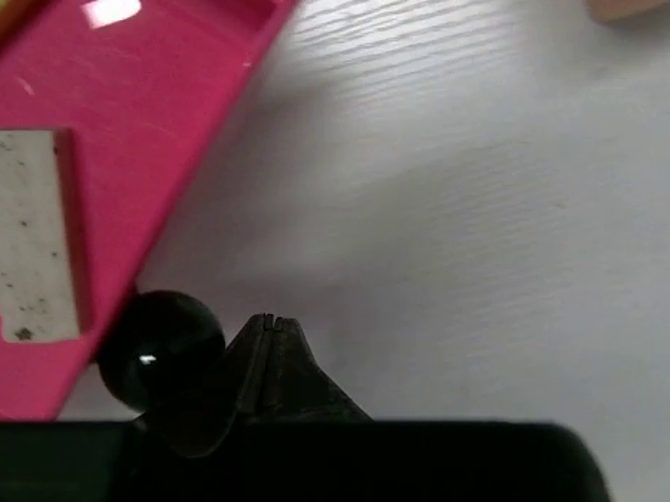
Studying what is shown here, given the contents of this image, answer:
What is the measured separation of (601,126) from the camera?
196 millimetres

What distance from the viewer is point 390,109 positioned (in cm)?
19.7

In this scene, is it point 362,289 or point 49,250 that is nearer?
point 49,250

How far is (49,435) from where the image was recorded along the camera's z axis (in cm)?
3.2

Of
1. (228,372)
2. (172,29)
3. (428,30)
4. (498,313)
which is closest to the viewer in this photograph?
(228,372)

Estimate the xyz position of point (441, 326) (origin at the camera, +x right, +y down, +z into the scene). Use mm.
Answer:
(40, 28, 214)

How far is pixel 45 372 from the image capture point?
0.498 ft

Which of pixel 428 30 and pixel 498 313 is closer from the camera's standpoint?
pixel 428 30

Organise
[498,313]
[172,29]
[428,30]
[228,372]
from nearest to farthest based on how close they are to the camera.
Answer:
[228,372] < [172,29] < [428,30] < [498,313]

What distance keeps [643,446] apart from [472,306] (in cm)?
8.8

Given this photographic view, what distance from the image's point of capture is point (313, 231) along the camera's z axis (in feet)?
0.68

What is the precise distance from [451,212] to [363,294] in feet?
0.14

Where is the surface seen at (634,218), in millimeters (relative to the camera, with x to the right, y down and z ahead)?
(104, -11, 202)

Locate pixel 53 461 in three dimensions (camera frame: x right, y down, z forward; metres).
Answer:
(-0.016, 0.012, 0.031)

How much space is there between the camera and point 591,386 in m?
0.22

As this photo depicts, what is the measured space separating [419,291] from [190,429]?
14.8 centimetres

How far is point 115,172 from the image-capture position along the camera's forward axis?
0.449ft

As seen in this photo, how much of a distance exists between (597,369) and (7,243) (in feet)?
0.66

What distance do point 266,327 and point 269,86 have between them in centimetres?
10.0

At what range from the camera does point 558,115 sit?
0.20 m

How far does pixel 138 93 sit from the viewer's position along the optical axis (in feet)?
0.44

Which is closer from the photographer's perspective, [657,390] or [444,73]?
[444,73]

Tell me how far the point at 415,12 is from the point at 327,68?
0.03 metres
